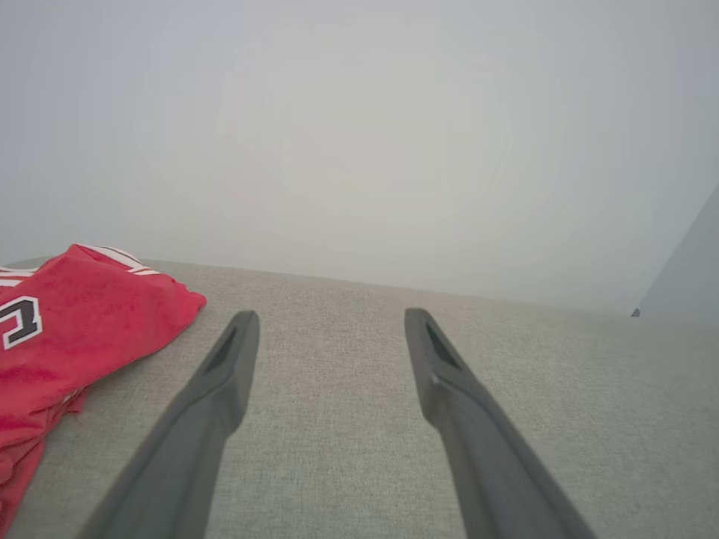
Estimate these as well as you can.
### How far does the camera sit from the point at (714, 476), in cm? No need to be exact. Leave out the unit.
28

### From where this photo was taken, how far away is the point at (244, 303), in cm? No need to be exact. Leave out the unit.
36

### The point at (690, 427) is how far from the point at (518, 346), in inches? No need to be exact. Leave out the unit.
6

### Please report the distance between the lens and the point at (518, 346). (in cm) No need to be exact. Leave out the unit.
38

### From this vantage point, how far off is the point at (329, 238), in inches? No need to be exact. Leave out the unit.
24

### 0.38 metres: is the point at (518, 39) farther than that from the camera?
yep

